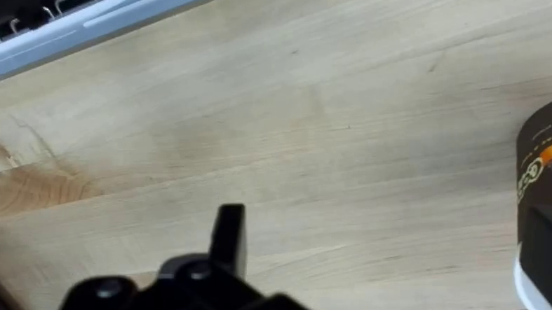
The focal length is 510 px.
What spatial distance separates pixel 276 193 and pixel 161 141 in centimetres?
8.9

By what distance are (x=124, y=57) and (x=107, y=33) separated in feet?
0.057

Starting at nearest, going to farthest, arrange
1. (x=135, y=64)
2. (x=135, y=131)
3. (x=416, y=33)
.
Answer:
(x=416, y=33) → (x=135, y=64) → (x=135, y=131)

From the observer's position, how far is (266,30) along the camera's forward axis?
11.95 inches

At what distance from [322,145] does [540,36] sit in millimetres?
140

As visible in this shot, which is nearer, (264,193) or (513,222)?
(513,222)

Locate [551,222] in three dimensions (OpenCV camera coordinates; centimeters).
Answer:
(7.6, 1.9, 14.0)

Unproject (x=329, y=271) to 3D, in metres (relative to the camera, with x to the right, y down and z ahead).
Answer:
(0.042, 0.092, 0.398)

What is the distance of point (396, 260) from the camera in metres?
0.375

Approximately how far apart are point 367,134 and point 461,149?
0.058 m

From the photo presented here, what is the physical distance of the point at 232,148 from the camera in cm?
35.7

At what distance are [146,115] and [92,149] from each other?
0.061 meters

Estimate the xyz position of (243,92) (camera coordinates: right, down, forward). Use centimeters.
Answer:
(-2.1, -4.0, 33.0)

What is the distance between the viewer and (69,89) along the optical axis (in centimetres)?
36.5

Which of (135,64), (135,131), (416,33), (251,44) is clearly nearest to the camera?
(416,33)

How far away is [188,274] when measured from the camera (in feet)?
0.371

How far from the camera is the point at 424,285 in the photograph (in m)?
0.381

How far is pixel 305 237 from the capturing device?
0.384 meters

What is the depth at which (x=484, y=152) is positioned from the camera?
12.18 inches

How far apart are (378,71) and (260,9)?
0.077m

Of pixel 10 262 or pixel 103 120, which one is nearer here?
pixel 103 120

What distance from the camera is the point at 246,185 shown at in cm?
37.1
